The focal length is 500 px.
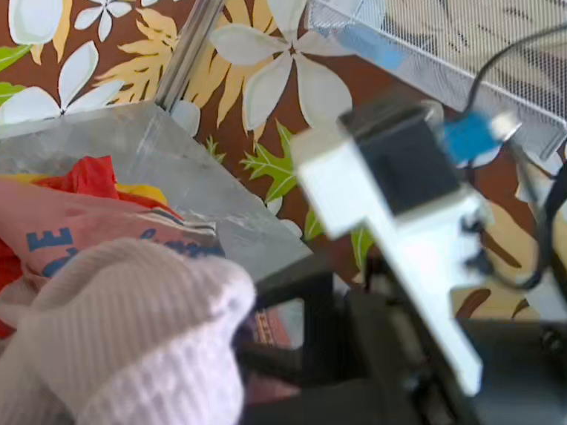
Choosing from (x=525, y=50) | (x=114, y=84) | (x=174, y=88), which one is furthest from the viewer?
(x=174, y=88)

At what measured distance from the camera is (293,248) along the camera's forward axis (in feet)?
2.41

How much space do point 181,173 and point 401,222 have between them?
55.6 centimetres

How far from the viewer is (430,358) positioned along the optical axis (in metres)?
0.21

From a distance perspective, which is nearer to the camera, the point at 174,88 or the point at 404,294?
the point at 404,294

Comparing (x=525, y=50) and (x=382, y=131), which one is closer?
(x=382, y=131)

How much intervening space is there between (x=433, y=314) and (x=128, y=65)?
64.5 centimetres

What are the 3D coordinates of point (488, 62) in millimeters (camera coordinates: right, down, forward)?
(220, -163, 636)

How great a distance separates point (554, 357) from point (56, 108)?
2.036 ft

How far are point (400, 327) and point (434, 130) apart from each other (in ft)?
0.25

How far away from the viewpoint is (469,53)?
0.65 meters

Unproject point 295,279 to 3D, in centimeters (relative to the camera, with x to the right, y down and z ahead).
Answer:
(0.2, 2.7, 24.8)

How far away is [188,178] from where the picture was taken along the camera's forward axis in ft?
2.34

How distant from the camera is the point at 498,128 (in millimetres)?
193

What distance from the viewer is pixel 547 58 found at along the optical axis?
613 millimetres

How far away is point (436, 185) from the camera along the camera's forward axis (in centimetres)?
18.6

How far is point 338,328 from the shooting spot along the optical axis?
254 mm
